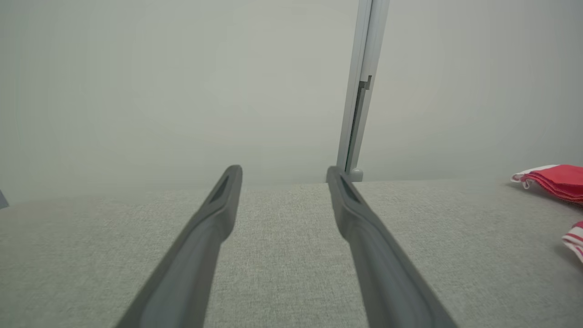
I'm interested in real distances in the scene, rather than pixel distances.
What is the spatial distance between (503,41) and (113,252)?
0.901 metres

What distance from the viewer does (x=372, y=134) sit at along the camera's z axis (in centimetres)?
63.7

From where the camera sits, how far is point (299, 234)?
24.0cm

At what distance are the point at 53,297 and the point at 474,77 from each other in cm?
87.9

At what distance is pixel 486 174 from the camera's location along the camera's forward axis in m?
0.741

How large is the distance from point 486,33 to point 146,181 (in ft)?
3.236

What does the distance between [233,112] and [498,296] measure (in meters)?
0.555

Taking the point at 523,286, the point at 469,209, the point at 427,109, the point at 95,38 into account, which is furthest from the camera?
the point at 427,109

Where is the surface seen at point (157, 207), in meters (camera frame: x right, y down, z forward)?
(-0.175, 0.063, 0.292)

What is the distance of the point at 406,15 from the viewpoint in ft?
1.661

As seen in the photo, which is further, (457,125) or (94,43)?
(457,125)

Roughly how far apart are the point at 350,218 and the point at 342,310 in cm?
12.9

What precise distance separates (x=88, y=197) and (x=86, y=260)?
6.29 inches

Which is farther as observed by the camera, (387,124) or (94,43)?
(387,124)

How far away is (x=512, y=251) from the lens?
0.219 m

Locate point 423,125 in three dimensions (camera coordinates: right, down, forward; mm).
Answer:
(387, -96, 638)

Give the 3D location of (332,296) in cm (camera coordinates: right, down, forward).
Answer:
(3.4, 10.9, 17.5)

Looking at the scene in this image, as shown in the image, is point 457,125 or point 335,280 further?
point 457,125

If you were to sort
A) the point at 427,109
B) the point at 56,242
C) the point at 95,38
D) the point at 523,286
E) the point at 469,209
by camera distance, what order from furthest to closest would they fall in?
the point at 427,109 > the point at 95,38 > the point at 469,209 > the point at 56,242 > the point at 523,286

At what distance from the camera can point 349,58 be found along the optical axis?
539 mm

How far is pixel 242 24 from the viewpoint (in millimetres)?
484

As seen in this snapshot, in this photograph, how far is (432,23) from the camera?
0.519m

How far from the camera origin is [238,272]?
0.642 feet
